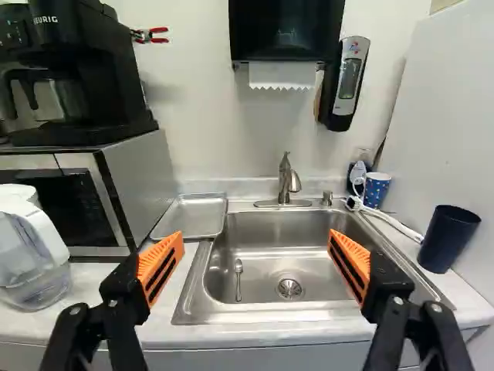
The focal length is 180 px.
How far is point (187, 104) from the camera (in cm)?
73.6
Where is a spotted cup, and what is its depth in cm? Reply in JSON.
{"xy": [376, 189], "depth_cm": 73.0}
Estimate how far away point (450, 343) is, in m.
0.082
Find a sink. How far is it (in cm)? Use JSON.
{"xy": [266, 314], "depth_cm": 39.8}
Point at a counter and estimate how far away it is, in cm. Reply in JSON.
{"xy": [231, 335], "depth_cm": 36.7}
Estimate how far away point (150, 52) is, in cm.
65.4
